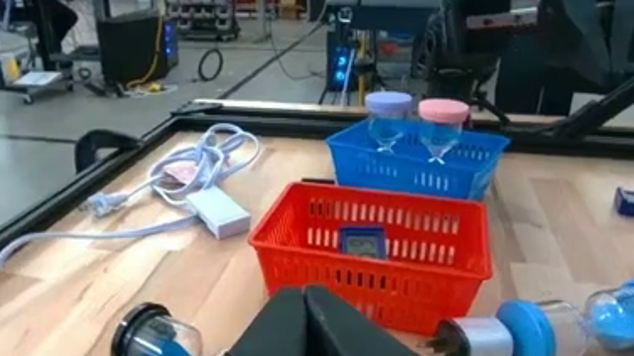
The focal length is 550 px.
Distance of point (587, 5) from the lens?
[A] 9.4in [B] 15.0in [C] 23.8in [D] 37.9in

[B]

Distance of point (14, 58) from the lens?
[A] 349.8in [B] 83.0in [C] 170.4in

[C]

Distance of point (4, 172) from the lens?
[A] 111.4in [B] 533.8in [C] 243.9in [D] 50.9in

[A]

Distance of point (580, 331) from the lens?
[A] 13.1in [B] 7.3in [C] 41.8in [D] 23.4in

[A]

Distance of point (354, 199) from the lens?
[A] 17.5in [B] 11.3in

[A]

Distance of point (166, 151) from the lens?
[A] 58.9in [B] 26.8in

[B]

